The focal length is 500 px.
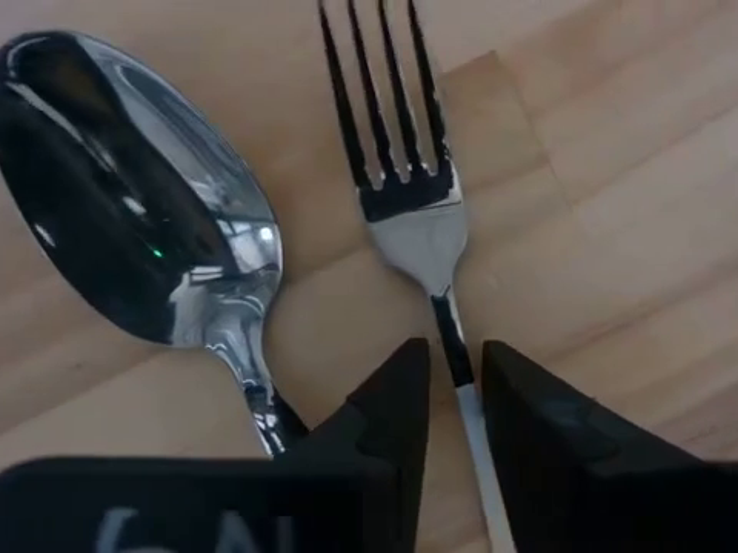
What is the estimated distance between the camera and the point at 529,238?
10.1cm

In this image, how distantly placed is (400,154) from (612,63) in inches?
1.89

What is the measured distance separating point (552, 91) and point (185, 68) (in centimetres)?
7.3

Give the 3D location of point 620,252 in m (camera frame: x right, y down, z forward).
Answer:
(0.053, -0.005, 0.101)

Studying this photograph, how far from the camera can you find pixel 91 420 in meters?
0.11

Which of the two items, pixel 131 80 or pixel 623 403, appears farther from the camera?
pixel 623 403

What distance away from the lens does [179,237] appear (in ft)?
0.30

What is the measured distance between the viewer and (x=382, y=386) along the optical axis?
8.0 centimetres

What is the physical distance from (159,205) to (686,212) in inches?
4.11

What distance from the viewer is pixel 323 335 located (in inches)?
4.08

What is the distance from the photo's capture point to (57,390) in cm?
10.9

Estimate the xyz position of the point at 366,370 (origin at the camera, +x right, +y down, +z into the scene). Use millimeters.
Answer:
(0, 20, 104)

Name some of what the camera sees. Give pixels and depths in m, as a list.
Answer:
- spoon (134, 186): 0.089 m
- fork (462, 384): 0.103 m

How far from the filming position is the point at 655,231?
100mm

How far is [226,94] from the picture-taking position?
10.0 cm

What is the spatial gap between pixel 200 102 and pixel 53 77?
0.080ft

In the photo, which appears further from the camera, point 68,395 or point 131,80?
point 68,395

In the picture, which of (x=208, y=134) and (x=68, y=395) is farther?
(x=68, y=395)
